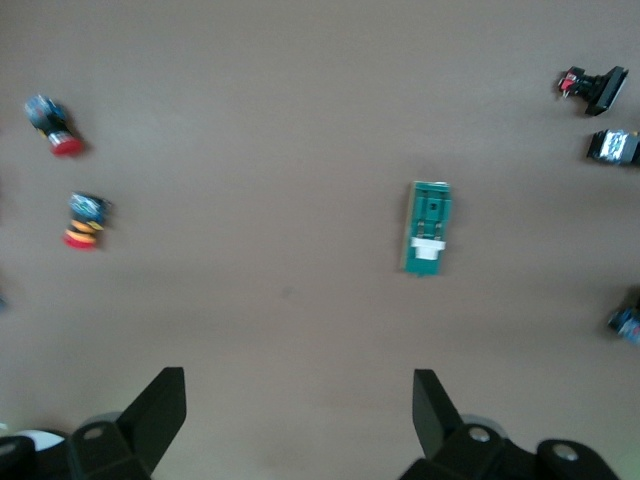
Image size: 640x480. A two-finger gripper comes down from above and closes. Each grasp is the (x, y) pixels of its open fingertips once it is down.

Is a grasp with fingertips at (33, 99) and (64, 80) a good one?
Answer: No

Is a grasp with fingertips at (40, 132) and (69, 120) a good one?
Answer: Yes

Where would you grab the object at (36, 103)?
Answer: [[42, 136], [72, 118]]

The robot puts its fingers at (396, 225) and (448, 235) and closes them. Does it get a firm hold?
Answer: Yes

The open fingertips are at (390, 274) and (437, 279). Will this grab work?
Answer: No

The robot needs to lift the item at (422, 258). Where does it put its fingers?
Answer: [[398, 224], [447, 231]]

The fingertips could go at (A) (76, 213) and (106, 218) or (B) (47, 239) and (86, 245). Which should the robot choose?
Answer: A

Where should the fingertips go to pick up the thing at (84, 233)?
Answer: [[84, 190], [92, 252]]

